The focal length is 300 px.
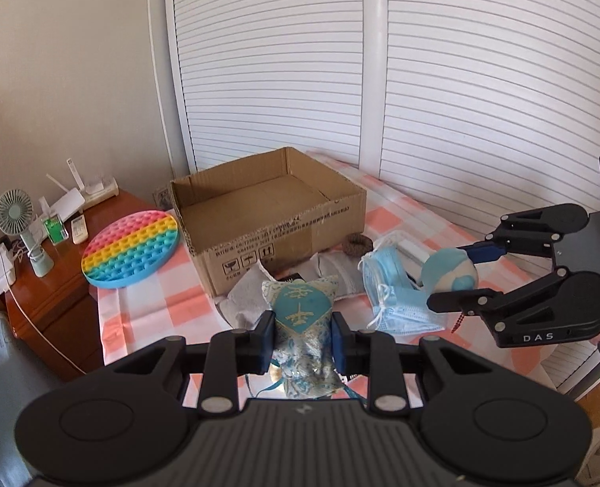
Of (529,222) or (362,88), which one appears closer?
(529,222)

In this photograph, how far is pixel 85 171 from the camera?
78.1 cm

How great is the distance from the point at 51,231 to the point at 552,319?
0.903 m

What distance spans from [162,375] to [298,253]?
1.118 feet

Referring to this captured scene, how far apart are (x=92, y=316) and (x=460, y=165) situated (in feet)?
2.841

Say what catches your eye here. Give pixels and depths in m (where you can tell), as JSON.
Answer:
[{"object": "wooden nightstand", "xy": [64, 272], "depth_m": 0.501}, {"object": "rainbow pop-it disc", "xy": [130, 251], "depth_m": 0.440}, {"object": "white slatted wardrobe", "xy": [426, 100], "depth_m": 0.486}, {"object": "checked tablecloth", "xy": [148, 298], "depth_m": 0.375}, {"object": "open cardboard box", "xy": [267, 219]}, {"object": "small fan", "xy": [19, 219]}]

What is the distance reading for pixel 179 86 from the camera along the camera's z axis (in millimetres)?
900

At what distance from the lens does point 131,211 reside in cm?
68.1

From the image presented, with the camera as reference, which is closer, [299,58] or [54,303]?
[54,303]

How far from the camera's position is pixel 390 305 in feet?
0.965

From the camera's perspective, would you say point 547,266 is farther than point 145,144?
No

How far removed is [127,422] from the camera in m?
0.047

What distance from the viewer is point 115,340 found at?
31.5cm

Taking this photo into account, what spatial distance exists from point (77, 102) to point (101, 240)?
0.587 m

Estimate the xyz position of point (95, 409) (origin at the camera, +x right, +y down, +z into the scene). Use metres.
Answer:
(-0.047, 0.038, 0.048)

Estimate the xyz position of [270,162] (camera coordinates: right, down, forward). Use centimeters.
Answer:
(-6.0, -16.6, 58.9)

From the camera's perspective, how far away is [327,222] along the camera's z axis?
404 millimetres

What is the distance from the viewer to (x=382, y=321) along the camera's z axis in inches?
11.66
